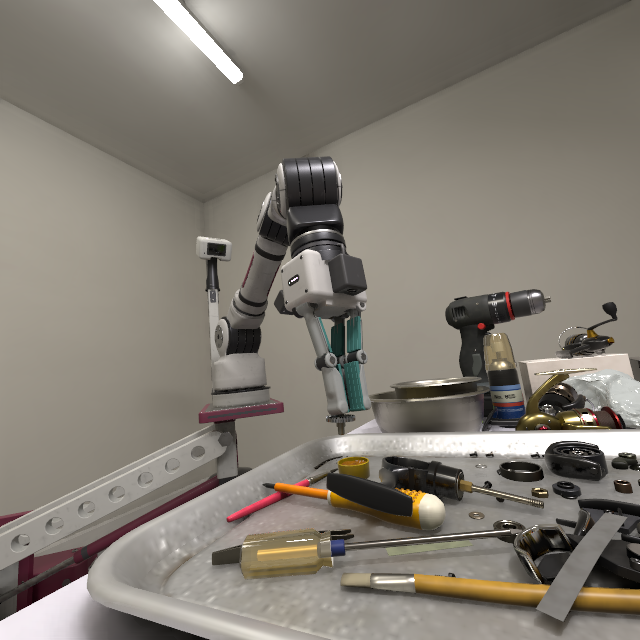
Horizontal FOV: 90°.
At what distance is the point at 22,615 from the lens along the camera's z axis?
157mm

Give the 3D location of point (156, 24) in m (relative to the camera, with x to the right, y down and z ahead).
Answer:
(-0.780, -1.409, 1.518)

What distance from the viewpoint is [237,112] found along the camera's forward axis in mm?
2063

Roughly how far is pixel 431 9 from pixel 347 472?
85.75 inches

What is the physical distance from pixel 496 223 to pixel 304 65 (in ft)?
4.630

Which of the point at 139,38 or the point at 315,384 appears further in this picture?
the point at 315,384

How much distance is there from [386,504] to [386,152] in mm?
2417

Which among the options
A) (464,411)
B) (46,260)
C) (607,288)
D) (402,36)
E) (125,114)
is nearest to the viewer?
(464,411)

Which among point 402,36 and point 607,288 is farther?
point 402,36

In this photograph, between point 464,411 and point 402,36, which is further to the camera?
point 402,36

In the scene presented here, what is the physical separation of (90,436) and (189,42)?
2.245 meters

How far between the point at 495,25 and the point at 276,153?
1.519m

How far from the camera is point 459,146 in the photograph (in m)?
1.970

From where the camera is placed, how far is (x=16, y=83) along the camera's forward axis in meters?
1.729

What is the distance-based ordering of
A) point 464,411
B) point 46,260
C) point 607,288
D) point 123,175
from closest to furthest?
1. point 464,411
2. point 607,288
3. point 46,260
4. point 123,175

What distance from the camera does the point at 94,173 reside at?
2196mm

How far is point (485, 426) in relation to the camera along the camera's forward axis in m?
0.413

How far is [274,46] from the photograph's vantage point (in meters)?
1.675

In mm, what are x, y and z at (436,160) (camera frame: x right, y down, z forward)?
(743, -1017, 2030)

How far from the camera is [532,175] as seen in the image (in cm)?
176.8

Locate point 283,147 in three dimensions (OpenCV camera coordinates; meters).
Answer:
(-0.278, -1.312, 2.422)

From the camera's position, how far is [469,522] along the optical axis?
0.196 meters

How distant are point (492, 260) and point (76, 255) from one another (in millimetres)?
2534
